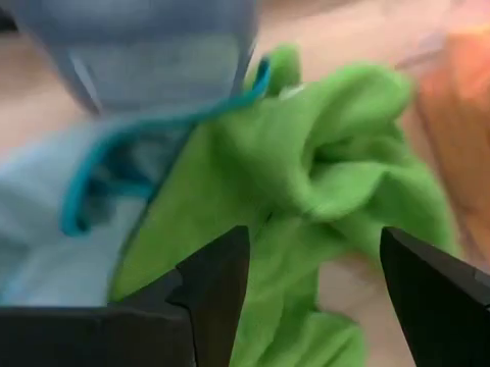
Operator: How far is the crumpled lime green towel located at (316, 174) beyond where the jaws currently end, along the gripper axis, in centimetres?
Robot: 7.1cm
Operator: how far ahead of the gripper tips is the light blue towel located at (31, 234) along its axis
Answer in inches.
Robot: 1.1in
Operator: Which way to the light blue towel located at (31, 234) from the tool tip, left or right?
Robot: left
